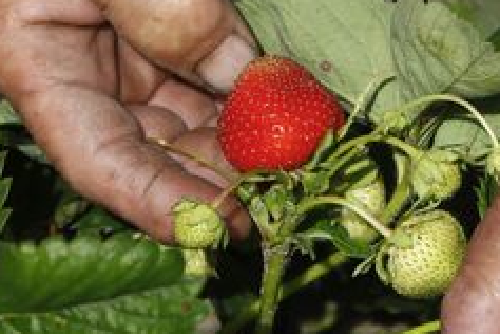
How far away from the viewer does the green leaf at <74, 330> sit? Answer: 65.5 cm
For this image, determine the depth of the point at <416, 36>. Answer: 70.0 cm
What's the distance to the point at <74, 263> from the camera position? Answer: 64.9 cm
